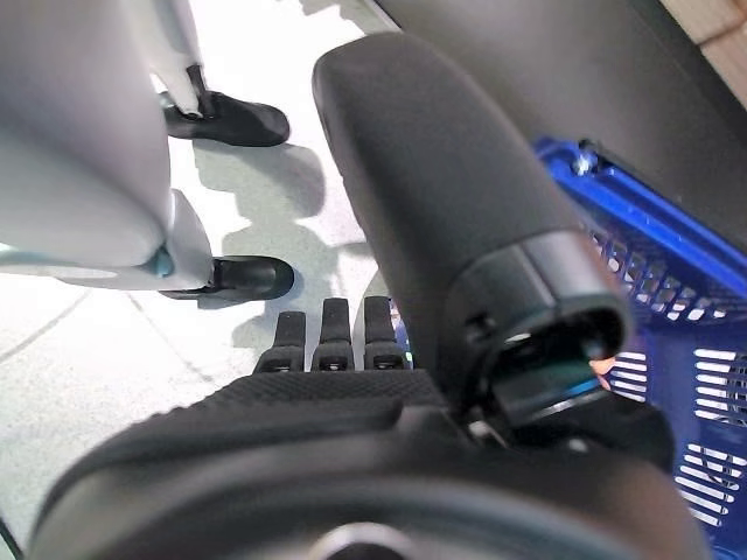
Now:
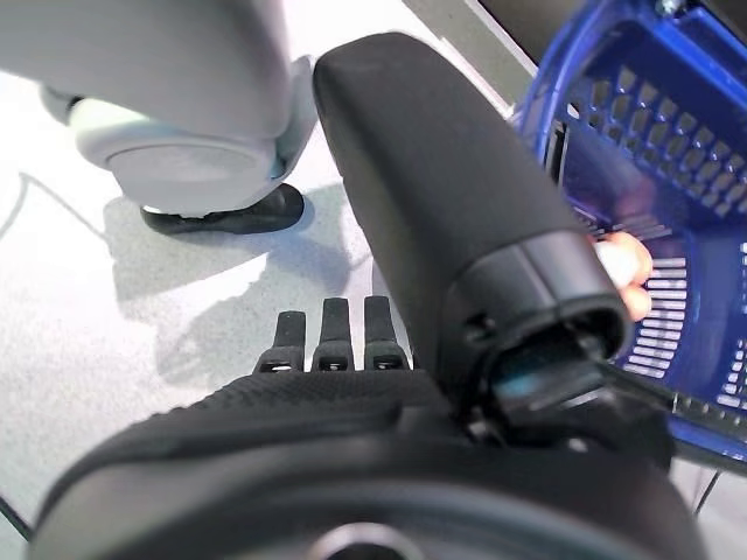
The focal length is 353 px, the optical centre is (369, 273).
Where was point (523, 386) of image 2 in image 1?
moved
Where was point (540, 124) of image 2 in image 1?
hidden
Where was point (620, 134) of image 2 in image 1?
hidden
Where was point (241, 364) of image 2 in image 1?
hidden
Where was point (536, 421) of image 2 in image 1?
on the gripper
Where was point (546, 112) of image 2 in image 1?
hidden
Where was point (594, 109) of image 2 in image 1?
hidden
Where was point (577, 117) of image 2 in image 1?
hidden
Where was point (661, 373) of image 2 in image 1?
hidden
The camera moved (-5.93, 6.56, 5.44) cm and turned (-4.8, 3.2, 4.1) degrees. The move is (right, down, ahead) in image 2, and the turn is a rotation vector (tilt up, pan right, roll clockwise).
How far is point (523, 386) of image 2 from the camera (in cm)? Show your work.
In image 1: it moved, so can't triangulate
Estimated depth: about 5.7 cm
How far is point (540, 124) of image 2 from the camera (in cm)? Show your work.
In image 1: hidden, so can't triangulate
Estimated depth: about 21.5 cm
